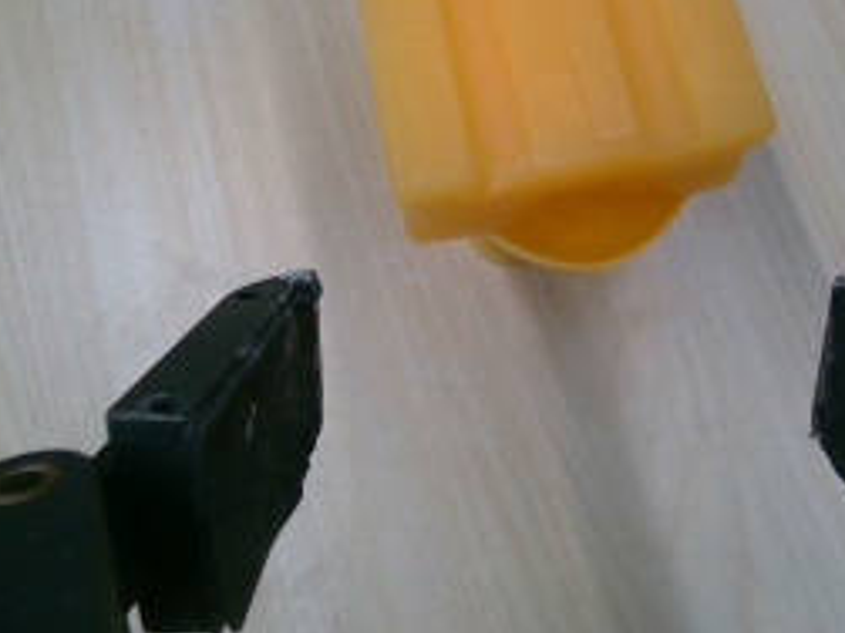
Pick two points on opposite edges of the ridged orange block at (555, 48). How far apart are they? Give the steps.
Real span ≈ 7.0 cm
Edge pixels: (371, 78), (737, 19)
Span in the image = √((737 − 371)² + (78 − 19)²) = 371 px
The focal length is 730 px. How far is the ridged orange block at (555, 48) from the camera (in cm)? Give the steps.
Depth = focal length × real span / span in the image = 730 × 7.0 / 371 = 13.8 cm
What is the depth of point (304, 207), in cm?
21.9
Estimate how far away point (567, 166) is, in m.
0.130
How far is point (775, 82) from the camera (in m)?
0.231
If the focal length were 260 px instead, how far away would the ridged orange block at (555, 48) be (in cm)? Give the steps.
Depth = focal length × real span / span in the image = 260 × 7.0 / 371 = 4.9 cm
